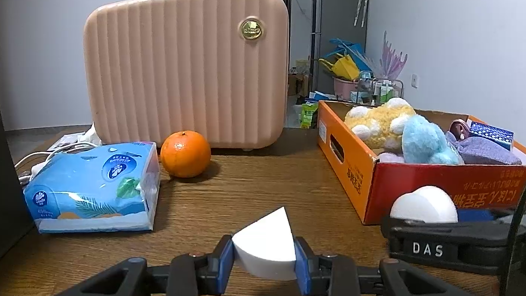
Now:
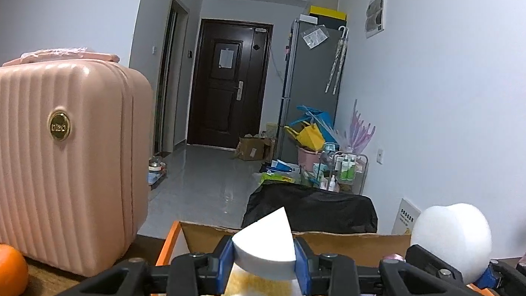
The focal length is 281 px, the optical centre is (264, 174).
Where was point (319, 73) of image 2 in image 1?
[346, 8]
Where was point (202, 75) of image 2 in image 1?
hidden
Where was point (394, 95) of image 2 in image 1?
[423, 25]
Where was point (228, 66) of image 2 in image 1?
hidden
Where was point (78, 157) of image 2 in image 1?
[269, 50]
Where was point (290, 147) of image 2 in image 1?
[326, 78]
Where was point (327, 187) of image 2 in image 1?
hidden
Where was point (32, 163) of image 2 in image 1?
[218, 60]
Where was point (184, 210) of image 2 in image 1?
hidden
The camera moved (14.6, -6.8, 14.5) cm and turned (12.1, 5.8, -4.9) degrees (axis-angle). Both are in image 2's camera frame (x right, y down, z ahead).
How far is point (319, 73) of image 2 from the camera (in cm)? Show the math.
Same point in image 1: (346, 8)
Lens distortion: too large to triangulate
Depth by eye ≈ 262.1 cm
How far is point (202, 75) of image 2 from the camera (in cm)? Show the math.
Same point in image 1: hidden, so can't triangulate
Depth by eye ≈ 425.5 cm
